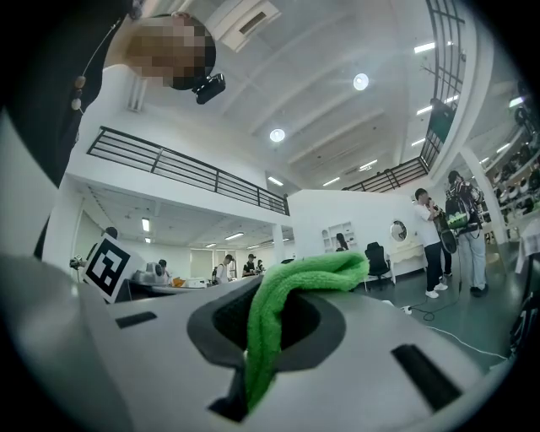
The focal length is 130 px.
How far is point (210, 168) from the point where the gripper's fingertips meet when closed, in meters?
3.419

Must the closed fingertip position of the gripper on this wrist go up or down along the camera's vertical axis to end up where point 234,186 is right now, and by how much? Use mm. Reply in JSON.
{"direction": "up", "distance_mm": 833}

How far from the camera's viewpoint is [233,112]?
3401 mm

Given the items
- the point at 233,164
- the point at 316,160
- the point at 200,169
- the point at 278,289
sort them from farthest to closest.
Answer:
the point at 316,160 > the point at 233,164 > the point at 200,169 > the point at 278,289

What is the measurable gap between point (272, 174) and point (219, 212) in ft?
10.123

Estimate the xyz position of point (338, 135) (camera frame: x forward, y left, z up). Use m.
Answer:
(4.138, -2.714, 3.065)

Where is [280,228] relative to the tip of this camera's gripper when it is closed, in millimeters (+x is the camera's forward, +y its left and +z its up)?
(3892, -367, -404)

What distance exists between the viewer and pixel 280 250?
3.692m

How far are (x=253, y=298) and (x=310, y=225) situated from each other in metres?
4.000

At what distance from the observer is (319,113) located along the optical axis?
355.7cm

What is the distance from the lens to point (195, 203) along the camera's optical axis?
7.493ft

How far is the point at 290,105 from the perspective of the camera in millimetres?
3374

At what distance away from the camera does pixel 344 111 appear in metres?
3.396

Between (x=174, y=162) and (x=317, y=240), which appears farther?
(x=317, y=240)

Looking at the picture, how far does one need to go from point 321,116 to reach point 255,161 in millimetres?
2907

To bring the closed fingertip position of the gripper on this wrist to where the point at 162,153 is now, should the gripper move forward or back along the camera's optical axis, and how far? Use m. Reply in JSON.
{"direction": "forward", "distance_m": 1.990}

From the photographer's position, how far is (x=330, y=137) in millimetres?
4274

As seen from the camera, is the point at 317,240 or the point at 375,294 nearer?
the point at 375,294

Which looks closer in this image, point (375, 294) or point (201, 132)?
point (375, 294)

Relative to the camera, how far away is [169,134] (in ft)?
7.810

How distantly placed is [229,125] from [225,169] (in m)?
1.831

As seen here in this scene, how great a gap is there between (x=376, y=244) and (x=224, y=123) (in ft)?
18.779

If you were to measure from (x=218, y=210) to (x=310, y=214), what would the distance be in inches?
108.81

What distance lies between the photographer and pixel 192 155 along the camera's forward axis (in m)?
2.748

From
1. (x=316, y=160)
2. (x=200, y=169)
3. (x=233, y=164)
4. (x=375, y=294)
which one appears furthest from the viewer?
(x=316, y=160)

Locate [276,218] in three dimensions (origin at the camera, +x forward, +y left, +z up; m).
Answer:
(3.981, -0.224, -0.134)

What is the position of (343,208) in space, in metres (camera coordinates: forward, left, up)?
(3.320, -2.128, 0.143)
